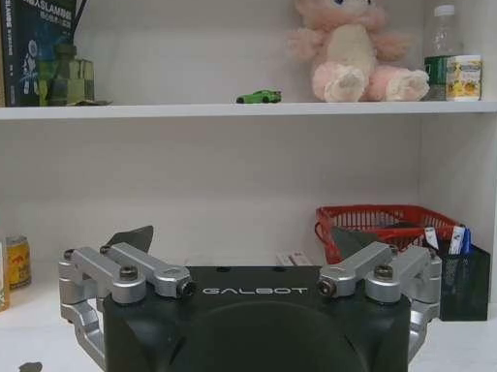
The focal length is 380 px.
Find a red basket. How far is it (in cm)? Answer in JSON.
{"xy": [371, 218], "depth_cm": 85.8}
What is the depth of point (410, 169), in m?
0.866
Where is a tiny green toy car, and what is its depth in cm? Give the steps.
Location: (265, 96)
Endpoints: (239, 96), (281, 96)
Size in the image = 281 - 239 = 42 px
Actual size ≈ 7.4 cm
Distance = focal length × actual size / size in the image = 380 × 7.4 / 42 = 67.0 cm
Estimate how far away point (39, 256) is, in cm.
85.6
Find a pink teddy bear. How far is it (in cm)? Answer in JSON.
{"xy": [343, 41], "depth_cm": 72.0}
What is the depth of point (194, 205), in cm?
85.6
